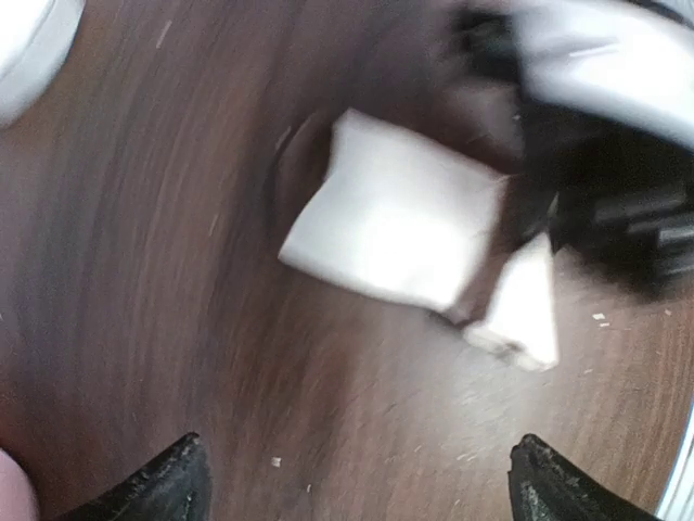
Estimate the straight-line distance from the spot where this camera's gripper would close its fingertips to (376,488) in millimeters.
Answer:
93

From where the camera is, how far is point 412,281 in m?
0.173

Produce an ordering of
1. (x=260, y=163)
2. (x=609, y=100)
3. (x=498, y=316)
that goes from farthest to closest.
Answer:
(x=260, y=163) > (x=498, y=316) > (x=609, y=100)

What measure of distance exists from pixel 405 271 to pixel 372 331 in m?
0.032

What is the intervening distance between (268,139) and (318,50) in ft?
0.202

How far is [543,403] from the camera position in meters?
0.174

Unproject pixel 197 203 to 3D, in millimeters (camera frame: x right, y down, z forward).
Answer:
(-79, -34, 169)

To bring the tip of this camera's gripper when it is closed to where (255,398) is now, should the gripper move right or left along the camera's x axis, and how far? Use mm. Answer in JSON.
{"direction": "left", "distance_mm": 50}

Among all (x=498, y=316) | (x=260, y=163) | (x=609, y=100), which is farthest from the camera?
(x=260, y=163)

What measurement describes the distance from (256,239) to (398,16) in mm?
157

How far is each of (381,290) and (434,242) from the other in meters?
0.035

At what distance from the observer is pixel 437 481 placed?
0.167 meters

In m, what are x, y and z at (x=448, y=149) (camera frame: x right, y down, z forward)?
(0.048, -0.064, 0.179)

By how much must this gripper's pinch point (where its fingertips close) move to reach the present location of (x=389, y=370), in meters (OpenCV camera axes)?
(0.015, -0.006, 0.077)

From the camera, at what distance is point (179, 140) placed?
0.170 meters

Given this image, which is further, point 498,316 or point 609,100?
point 498,316

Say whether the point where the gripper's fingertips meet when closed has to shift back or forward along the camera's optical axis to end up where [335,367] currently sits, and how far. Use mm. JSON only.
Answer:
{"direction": "forward", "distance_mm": 75}

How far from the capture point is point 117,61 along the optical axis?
17.1cm

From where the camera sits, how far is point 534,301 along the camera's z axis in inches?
5.86

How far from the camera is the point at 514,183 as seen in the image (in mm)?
180

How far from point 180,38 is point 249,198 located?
4.73 inches

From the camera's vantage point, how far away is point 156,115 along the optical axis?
170 millimetres

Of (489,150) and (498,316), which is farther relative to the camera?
(489,150)

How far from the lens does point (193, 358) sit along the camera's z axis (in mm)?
164

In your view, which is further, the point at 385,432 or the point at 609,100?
the point at 385,432

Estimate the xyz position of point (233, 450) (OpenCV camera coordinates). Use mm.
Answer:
(-62, 90, 162)
